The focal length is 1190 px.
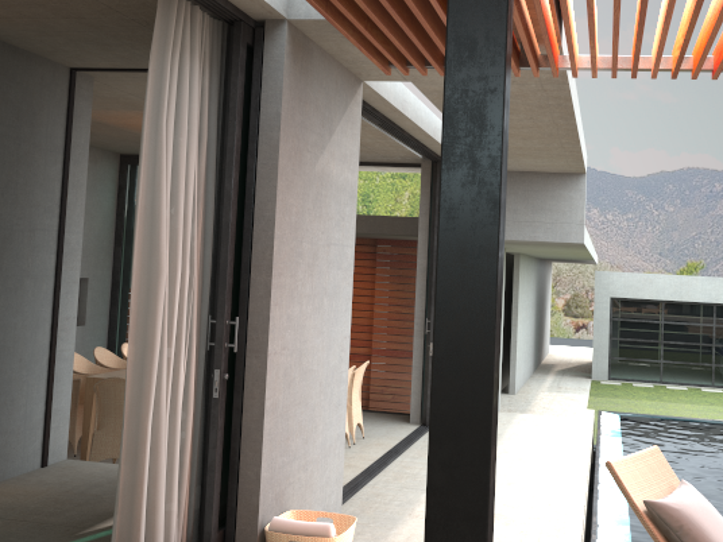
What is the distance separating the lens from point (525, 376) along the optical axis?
94.8 ft

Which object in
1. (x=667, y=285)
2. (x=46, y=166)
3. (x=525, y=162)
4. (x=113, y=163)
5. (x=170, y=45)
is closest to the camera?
(x=170, y=45)

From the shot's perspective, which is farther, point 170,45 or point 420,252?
point 420,252

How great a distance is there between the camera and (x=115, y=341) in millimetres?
16394

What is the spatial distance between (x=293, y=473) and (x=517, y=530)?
255cm

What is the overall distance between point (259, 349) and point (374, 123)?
5.07 meters

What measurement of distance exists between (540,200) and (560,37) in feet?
30.3

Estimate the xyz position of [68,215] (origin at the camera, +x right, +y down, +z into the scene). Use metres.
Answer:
(-2.21, -0.42, 8.91)

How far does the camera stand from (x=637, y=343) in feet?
102

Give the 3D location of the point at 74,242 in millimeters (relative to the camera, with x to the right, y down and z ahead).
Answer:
(-2194, -220, 9064)

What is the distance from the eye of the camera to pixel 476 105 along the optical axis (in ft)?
7.80

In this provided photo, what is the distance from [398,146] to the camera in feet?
44.1

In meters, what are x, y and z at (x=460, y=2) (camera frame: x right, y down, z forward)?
(0.20, -0.54, 2.39)

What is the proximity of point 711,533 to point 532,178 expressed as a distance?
1094 cm

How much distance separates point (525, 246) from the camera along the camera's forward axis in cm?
1907

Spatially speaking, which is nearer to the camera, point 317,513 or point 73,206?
point 317,513

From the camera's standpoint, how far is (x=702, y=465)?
1306 cm

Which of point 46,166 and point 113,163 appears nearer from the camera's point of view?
point 46,166

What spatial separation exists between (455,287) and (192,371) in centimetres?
423

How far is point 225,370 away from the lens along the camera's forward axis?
657cm

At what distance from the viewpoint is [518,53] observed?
6884 millimetres

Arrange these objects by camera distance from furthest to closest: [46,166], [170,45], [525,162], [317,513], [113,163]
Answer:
1. [113,163]
2. [525,162]
3. [46,166]
4. [317,513]
5. [170,45]

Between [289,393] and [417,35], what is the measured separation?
91.1 inches
